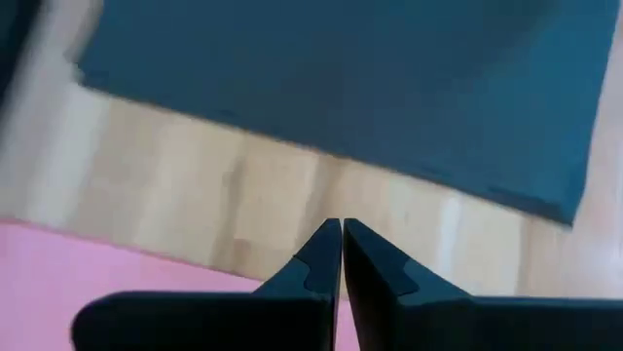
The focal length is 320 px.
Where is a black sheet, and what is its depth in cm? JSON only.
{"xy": [440, 89], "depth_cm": 19.2}
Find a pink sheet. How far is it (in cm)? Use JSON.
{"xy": [61, 269], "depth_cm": 17.7}
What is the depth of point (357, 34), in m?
0.198
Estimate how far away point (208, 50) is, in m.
0.196
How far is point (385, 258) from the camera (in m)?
0.073
